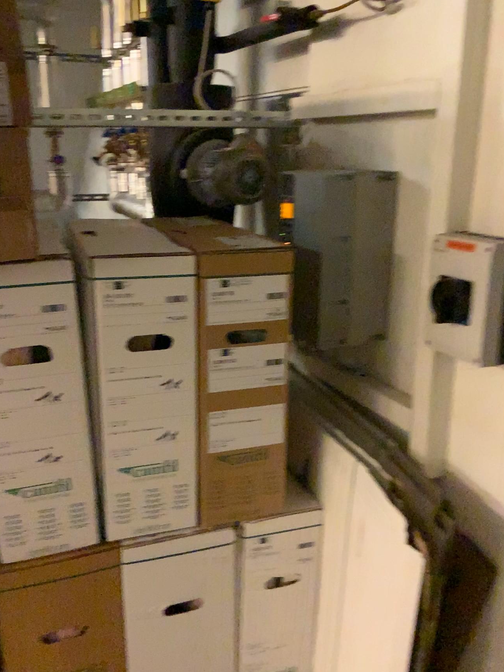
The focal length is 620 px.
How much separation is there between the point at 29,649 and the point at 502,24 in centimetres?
155

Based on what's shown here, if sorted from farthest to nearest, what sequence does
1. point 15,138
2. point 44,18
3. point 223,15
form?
point 44,18 > point 223,15 > point 15,138

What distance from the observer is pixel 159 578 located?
55.2 inches

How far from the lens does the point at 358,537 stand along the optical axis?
4.19 feet

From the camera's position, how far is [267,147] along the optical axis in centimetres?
169

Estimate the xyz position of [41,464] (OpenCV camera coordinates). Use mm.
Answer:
(-418, 255, 1243)

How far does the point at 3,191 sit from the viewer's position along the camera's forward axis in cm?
102

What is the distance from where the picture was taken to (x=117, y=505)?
1.33 meters

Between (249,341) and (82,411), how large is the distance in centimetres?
37

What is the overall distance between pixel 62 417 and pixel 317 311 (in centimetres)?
66

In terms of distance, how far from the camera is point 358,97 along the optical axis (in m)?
1.49

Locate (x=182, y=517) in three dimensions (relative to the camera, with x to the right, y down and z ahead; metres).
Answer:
(-0.15, 0.40, 1.39)

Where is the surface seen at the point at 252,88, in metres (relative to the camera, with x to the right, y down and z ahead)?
(0.00, -0.82, 2.07)

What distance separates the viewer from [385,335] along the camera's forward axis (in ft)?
5.08

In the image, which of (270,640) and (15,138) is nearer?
(15,138)

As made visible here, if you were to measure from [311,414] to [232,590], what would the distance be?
46 centimetres

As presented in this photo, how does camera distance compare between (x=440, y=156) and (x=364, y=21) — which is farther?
(x=364, y=21)

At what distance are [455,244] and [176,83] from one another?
3.84 ft

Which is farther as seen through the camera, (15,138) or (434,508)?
(434,508)

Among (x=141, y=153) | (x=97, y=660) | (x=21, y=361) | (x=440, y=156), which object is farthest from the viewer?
(x=141, y=153)

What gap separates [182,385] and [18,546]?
46 centimetres

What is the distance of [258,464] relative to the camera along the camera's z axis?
1.41m

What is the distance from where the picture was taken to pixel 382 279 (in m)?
1.49
